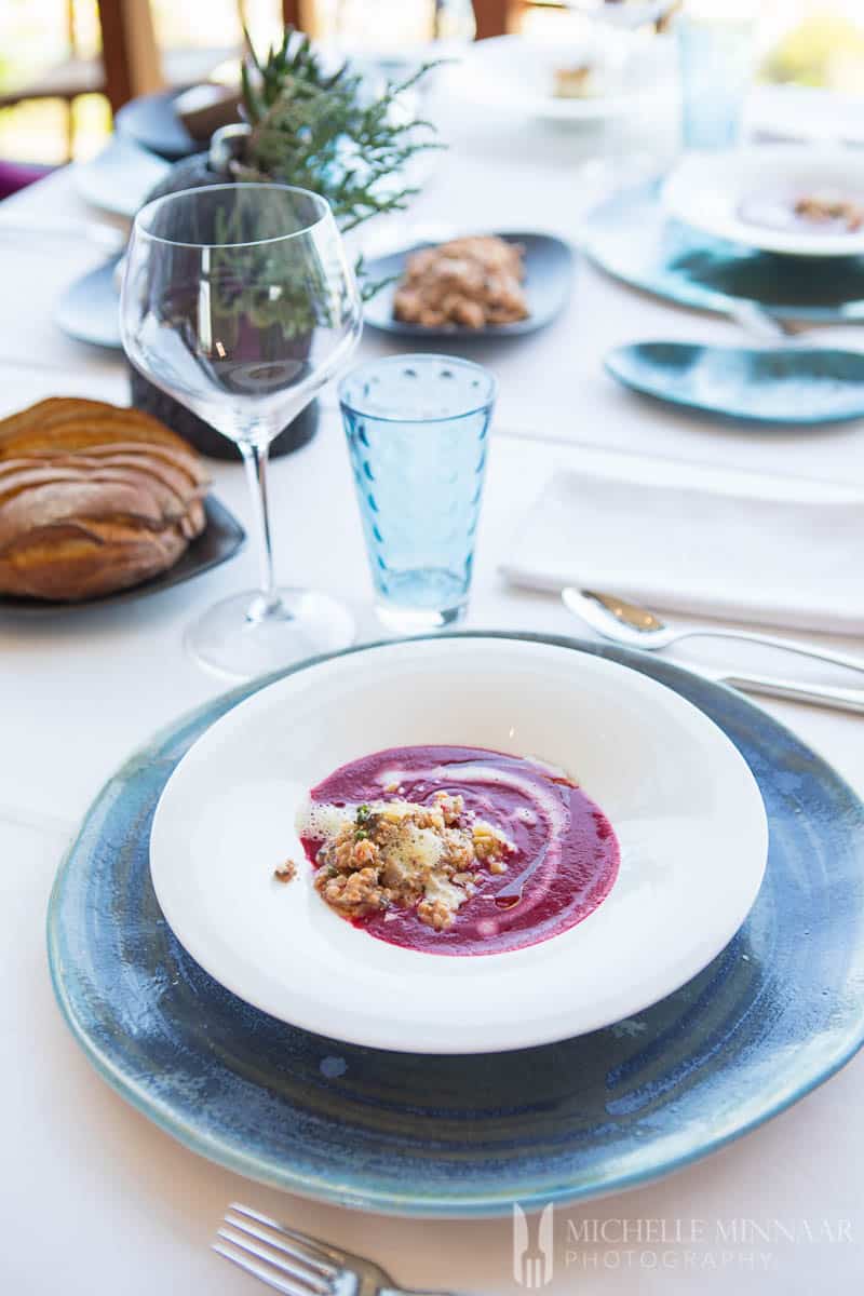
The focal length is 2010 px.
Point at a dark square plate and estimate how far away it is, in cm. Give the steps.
Pixel: (538, 289)
Edges: (364, 310), (571, 277)
Span in the image = √((571 - 364)² + (310 - 277)²) = 210 px
True span ≈ 14.1 cm
Distance from the camera = focal length · true span / span in the image = 2010 · 14.1 / 210 = 135.0 cm
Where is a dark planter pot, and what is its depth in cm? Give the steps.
Pixel: (158, 397)
Edges: (197, 154), (220, 458)
Span in the image = √((220 - 197)² + (458 - 154)²) = 305 px
True span ≈ 17.6 cm
Distance from the camera = focal length · true span / span in the image = 2010 · 17.6 / 305 = 116.0 cm
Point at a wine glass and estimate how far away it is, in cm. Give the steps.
Pixel: (245, 367)
Edges: (229, 184), (272, 666)
Span in the image = √((272 - 229)² + (666 - 184)²) = 484 px
True span ≈ 23.2 cm
Distance from the camera = focal length · true span / span in the image = 2010 · 23.2 / 484 = 96.3 cm
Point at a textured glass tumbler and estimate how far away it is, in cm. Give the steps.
Pixel: (420, 480)
Edges: (417, 355), (422, 630)
Span in the image = √((422 - 417)² + (630 - 355)²) = 275 px
True span ≈ 13.8 cm
Distance from the camera = focal length · true span / span in the image = 2010 · 13.8 / 275 = 100.9 cm
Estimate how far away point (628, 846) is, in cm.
84.7
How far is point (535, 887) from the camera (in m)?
0.831
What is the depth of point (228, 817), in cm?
85.0
